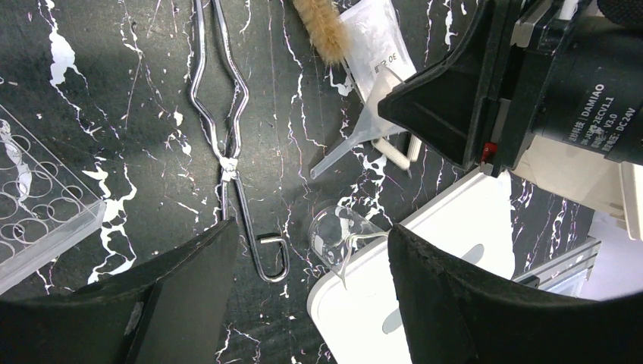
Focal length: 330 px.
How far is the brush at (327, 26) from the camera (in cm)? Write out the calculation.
Actual size ≈ 2.4 cm
Endpoints: (309, 35), (339, 21)
Apparent size = √((339 - 309)² + (35 - 21)²) = 33 px
Depth = focal length · actual size / apparent size = 330 · 2.4 / 33 = 24.0 cm
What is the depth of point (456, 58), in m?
0.163
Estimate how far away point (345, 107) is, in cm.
27.8
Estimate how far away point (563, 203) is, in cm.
51.7
